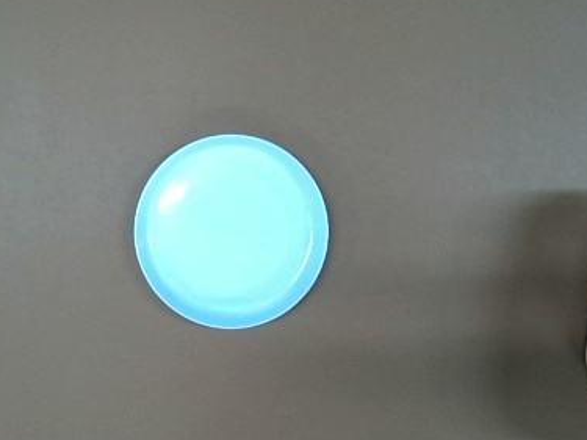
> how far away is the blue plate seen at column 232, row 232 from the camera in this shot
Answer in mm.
592 millimetres.
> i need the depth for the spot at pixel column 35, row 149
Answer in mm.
579 millimetres.
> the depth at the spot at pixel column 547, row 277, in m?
0.63 metres.
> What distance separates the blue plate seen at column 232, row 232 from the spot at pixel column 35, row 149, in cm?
21 centimetres.
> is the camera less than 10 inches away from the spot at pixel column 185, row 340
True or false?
False.
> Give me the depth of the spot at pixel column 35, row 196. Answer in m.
0.58 metres.
